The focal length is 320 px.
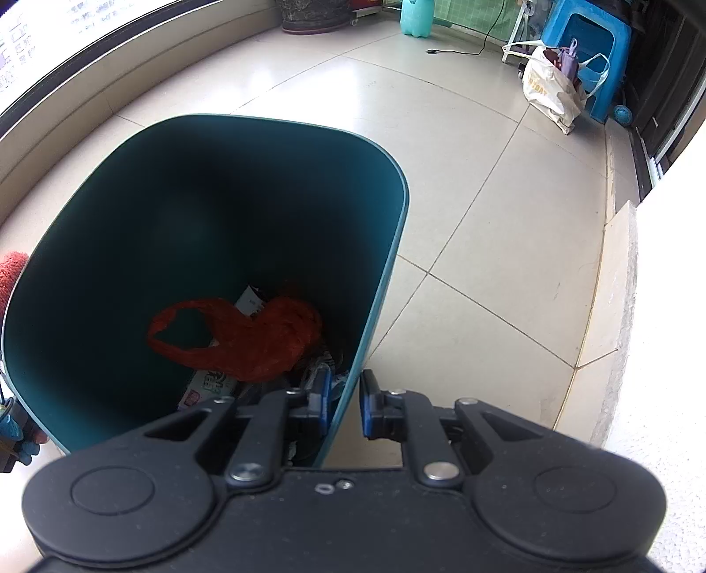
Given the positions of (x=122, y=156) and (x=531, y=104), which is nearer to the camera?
(x=122, y=156)

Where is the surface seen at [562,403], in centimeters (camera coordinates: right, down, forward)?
(31.1, 14.2, 38.7)

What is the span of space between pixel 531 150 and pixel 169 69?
111.0cm

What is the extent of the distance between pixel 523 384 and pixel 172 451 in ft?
1.471

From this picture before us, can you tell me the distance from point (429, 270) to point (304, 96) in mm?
548

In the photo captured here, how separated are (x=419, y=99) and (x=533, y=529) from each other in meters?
0.861

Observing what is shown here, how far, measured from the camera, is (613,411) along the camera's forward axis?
0.900ft

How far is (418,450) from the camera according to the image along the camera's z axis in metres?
0.066

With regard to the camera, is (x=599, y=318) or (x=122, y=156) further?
(x=599, y=318)

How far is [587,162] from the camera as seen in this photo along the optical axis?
24.97 inches

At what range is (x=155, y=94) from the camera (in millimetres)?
725

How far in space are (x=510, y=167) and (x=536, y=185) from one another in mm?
66

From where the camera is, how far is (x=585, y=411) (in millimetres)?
324

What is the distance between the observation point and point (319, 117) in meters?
0.632

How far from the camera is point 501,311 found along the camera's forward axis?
446 mm

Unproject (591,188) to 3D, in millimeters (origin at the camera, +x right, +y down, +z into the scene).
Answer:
(583, -280, 588)

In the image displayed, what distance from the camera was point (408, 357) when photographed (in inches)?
16.34

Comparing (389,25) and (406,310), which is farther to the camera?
(389,25)

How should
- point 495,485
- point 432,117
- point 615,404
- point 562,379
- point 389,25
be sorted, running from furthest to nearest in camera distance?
point 389,25 > point 432,117 > point 562,379 > point 615,404 > point 495,485

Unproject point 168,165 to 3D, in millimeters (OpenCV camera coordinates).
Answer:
(-150, -118, 228)

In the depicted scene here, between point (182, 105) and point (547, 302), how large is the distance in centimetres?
95.6

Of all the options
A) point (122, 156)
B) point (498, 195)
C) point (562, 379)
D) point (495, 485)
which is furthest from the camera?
point (498, 195)

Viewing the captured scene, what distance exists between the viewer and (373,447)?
1.171 feet
